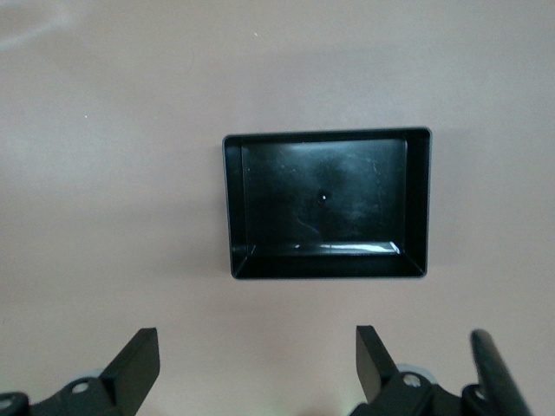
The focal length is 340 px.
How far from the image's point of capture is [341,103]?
1.958 ft

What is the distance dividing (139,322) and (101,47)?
21.92 inches

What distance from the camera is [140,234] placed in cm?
68.0

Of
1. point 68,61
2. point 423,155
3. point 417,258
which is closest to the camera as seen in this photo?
point 423,155

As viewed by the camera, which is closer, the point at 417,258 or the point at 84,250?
the point at 417,258

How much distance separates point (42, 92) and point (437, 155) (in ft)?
2.479

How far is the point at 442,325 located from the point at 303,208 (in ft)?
1.174

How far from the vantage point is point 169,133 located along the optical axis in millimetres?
636

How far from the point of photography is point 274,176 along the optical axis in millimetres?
632

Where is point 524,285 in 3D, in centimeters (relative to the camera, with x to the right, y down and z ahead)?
(45.8, 14.3, 62.3)

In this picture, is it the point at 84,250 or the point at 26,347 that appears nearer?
the point at 84,250

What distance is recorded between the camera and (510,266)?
619 millimetres

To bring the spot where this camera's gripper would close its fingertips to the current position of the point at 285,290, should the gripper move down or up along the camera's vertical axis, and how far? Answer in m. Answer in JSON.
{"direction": "down", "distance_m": 0.104}

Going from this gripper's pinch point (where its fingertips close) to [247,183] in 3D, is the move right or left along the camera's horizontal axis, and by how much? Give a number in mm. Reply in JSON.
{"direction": "left", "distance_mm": 50}

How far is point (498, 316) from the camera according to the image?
2.095 ft

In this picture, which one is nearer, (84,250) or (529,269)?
(529,269)

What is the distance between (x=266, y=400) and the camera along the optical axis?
0.723 metres

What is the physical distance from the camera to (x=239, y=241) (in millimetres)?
628

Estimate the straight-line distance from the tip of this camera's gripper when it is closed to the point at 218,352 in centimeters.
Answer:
61.4

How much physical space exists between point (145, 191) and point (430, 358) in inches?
25.99

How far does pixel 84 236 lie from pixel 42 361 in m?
0.333

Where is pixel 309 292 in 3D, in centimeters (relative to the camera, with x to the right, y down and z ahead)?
(5.9, 16.6, 67.0)

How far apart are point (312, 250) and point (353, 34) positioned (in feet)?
1.297

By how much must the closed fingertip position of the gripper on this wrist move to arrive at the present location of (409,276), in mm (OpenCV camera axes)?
(229, 52, 398)

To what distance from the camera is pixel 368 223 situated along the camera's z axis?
0.633m

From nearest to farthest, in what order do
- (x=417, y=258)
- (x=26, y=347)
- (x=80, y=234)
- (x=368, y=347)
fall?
(x=368, y=347) < (x=417, y=258) < (x=80, y=234) < (x=26, y=347)

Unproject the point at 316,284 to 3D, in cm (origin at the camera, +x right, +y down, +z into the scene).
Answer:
(7.2, 14.9, 66.5)
